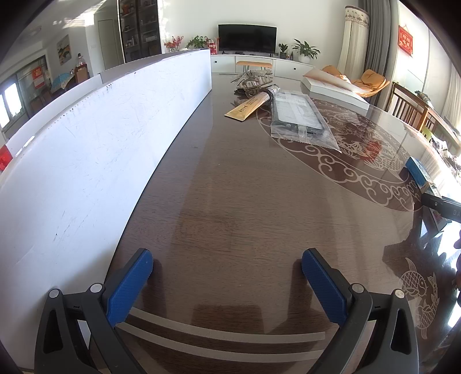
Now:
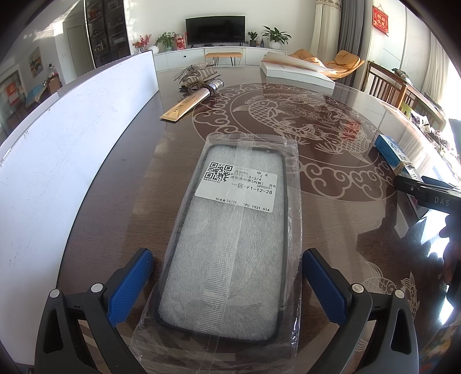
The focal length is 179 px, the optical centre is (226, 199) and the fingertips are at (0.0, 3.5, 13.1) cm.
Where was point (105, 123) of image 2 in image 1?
[175, 107]
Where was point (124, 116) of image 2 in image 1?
[188, 107]
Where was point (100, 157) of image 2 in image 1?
[168, 141]
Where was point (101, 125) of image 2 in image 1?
[173, 109]
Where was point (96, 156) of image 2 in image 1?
[164, 140]
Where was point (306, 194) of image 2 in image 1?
[365, 200]
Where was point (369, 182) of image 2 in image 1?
[404, 196]
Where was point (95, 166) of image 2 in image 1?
[162, 149]
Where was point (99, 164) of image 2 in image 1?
[165, 148]
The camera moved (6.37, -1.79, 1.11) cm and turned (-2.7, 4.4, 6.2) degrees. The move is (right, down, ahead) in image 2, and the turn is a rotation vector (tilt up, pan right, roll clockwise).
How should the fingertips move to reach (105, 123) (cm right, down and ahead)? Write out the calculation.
Same point in image 1: (175, 107)
Lens distortion: too large to triangulate
Estimated depth ≈ 17.4 cm
Right of the camera ≈ -15.5 cm
Down from the camera ≈ -9.7 cm
From the fingertips = (right, down, depth) - fingertips = (-15.5, -9.7, 17.4) - (0.0, 3.5, 13.1) = (-15.5, -13.2, 4.3) cm
Would closing now pinch that exact spot? no
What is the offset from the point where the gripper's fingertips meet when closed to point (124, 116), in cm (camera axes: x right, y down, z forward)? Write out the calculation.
Same point in image 1: (188, 107)
Lens distortion: too large to triangulate
Estimated depth ≈ 21.9 cm
Right of the camera ≈ -15.5 cm
Down from the camera ≈ -12.6 cm
From the fingertips = (right, down, depth) - fingertips = (-15.5, -12.6, 21.9) - (0.0, 3.5, 13.1) = (-15.5, -16.1, 8.8) cm
Would closing now pinch that exact spot? no
